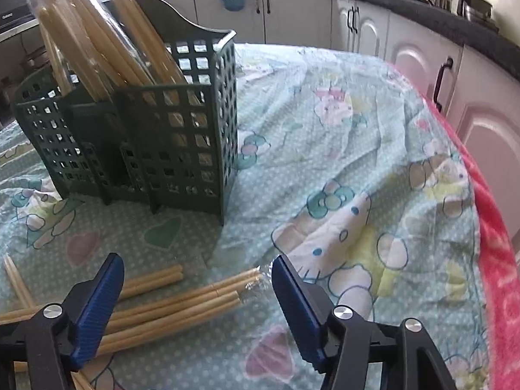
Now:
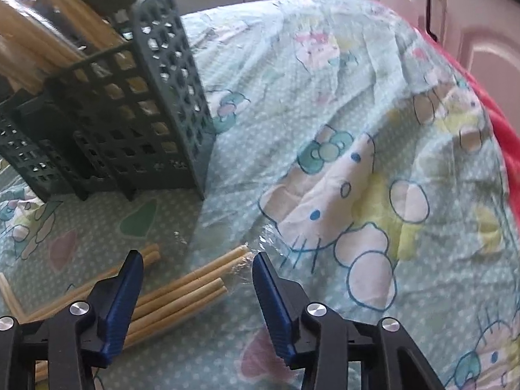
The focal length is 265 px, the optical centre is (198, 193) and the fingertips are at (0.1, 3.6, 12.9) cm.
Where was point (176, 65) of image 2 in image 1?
[228, 107]
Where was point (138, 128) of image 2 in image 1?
[185, 155]
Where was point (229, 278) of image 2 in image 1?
[243, 293]
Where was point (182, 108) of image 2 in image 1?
[225, 145]
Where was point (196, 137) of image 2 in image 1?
[228, 171]
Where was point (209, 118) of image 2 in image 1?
[236, 154]
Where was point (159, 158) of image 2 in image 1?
[194, 182]
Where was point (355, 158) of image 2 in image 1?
[354, 211]
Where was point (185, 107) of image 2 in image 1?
[226, 144]
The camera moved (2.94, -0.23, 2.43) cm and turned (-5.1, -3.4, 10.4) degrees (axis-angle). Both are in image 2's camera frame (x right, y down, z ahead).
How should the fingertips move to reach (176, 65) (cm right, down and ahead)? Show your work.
Match in image 1: (228, 107)
Lens distortion: large, but it has little effect on this depth
Without the rotation = (228, 107) rotated by (5.1, 3.4, -10.4) degrees = (226, 74)
Shift in x = 226 - 176 = 50 px
Pixels from centre = 226 - 198 = 28 px
Depth = (focal length · move right - pixels from centre · move ahead) / shift = (265 · 2.94 - 28 · 2.43) / 50 = (779.1 - 68.04) / 50 = 711.06 / 50 = 14.2 cm
Right of the camera ≈ -1.3 cm
Down from the camera ≈ -7.5 cm
Offset = (right, down, depth) - fingertips = (-1.3, -7.5, 14.2) - (0.1, 3.6, 12.9) = (-1.4, -11.1, 1.3) cm
Between the fingers? no
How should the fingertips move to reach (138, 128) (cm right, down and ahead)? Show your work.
Match in image 1: (185, 155)
Lens distortion: small
Without the rotation = (185, 155) rotated by (5.1, 3.4, -10.4) degrees = (192, 132)
Shift in x = 192 - 138 = 54 px
Pixels from centre = 192 - 198 = -6 px
Depth = (focal length · move right - pixels from centre · move ahead) / shift = (265 · 2.94 - (-6) · 2.43) / 54 = (779.1 - (-14.58)) / 54 = 793.68 / 54 = 14.7 cm
Right of the camera ≈ -3.5 cm
Down from the camera ≈ -3.7 cm
Offset = (right, down, depth) - fingertips = (-3.5, -3.7, 14.7) - (0.1, 3.6, 12.9) = (-3.6, -7.3, 1.8) cm
Between the fingers? no
